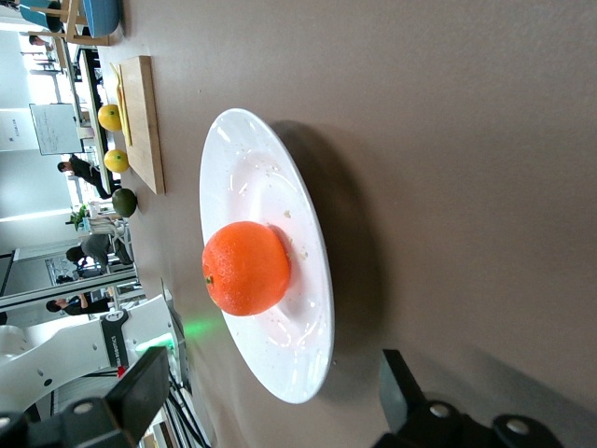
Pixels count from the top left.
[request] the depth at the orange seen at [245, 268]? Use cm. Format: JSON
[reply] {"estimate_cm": 26.1}
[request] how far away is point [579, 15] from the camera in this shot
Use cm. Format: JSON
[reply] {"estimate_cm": 11.0}
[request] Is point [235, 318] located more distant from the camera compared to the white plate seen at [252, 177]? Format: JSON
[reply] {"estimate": true}
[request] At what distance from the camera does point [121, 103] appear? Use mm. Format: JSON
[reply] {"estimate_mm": 820}
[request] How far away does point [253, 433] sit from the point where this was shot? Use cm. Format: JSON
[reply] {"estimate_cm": 47.6}
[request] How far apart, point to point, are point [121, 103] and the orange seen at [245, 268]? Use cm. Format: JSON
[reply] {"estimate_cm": 73.9}
